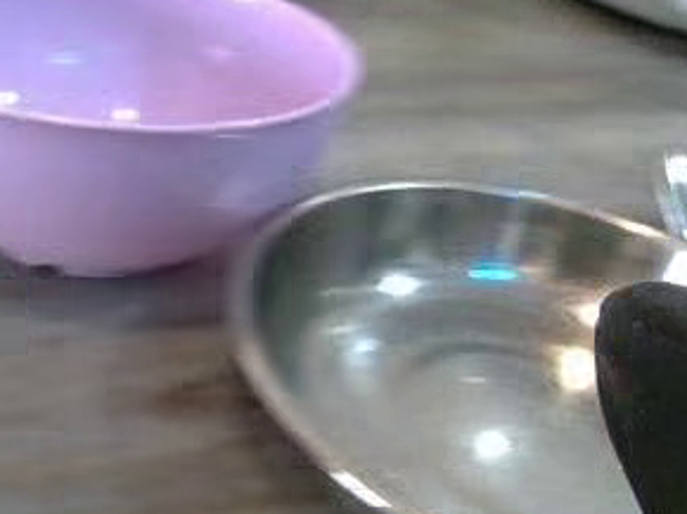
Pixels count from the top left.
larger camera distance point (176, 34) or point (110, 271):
point (176, 34)
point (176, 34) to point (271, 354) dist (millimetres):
135
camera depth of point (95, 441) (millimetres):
208
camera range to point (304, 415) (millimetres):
197
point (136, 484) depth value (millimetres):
200
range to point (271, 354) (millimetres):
224
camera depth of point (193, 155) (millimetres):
212
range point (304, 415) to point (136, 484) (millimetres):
39
